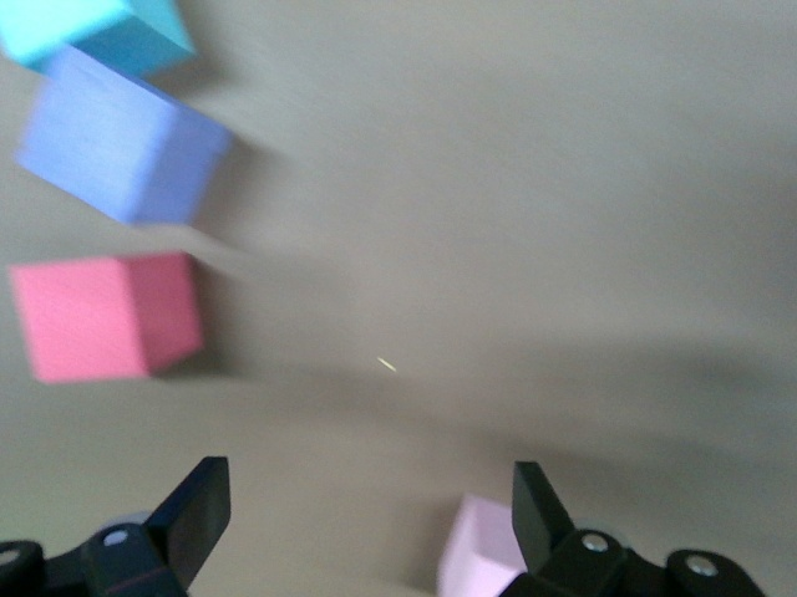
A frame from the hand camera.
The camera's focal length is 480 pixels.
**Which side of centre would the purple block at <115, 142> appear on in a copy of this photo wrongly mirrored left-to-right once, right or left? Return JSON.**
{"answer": "right"}

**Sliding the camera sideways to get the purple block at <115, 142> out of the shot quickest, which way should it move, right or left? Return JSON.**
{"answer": "right"}

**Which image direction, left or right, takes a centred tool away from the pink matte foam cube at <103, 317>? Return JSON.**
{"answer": "right"}

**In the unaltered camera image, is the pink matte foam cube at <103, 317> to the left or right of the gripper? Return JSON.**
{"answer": "left"}

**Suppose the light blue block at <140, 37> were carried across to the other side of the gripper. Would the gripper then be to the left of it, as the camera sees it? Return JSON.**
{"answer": "yes"}

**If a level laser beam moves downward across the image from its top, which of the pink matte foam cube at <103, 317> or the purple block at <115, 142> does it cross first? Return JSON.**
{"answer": "the purple block"}

